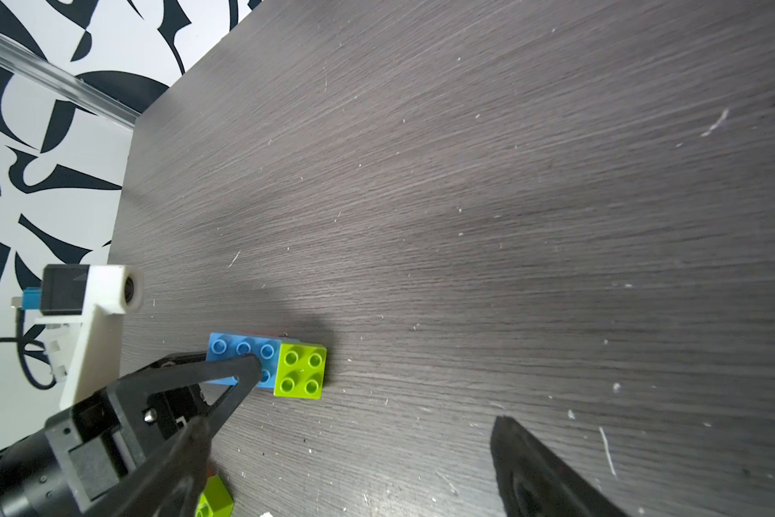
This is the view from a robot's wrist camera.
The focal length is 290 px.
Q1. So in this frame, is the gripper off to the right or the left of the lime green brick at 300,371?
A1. Right

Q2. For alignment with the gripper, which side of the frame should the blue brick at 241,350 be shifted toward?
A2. Right

